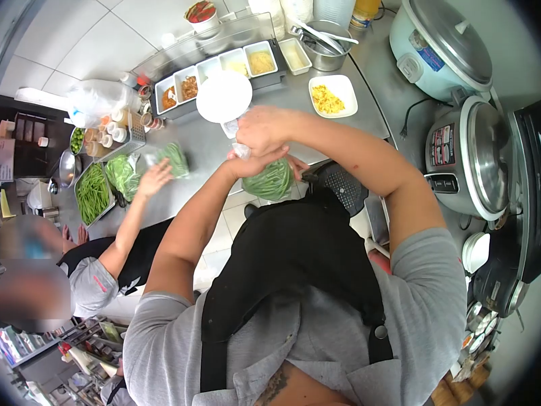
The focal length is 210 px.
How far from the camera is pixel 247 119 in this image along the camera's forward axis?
34.5cm

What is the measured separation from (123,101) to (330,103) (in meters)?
0.76

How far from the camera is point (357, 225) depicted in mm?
1366

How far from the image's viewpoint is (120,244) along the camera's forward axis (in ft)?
1.84

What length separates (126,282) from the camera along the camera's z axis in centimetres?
70.9

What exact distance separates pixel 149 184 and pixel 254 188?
399 mm

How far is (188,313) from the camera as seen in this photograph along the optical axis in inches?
9.58

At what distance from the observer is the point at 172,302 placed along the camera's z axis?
276mm

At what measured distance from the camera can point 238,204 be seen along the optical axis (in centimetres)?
157.0

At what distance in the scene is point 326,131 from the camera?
1.073 feet

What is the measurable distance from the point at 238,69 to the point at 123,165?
23.17 inches

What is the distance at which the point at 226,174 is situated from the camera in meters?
0.43

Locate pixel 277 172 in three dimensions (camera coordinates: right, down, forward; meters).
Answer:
(0.014, -0.061, 0.417)

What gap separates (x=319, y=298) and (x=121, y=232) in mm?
659

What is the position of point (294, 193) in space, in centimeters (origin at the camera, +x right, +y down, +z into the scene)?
(16.5, -6.5, 143.3)

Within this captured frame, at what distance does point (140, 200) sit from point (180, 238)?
34.7cm

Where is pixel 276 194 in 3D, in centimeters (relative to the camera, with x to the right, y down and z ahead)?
(1.3, -1.8, 44.1)

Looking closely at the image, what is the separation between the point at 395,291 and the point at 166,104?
2.688ft
